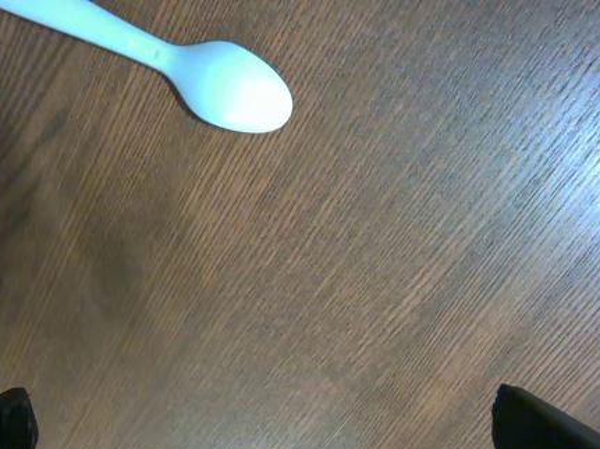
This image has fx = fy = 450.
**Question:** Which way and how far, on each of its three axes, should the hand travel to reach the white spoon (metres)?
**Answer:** 0.009 metres left, 0.053 metres up and 0.129 metres forward

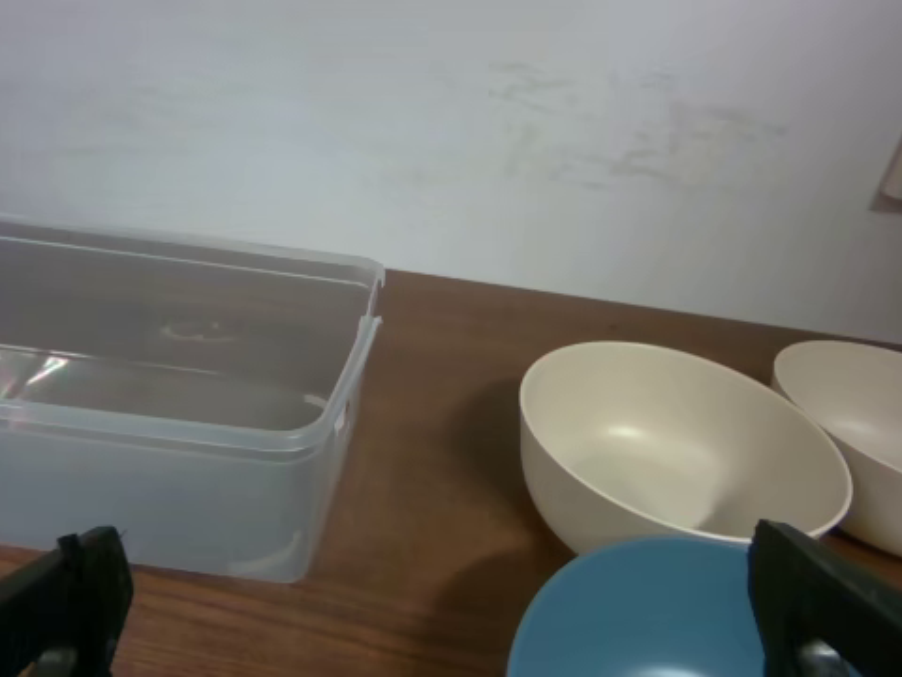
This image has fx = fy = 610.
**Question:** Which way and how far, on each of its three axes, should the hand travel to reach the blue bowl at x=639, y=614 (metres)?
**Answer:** 0.092 metres right, 0.145 metres down and 0.116 metres forward

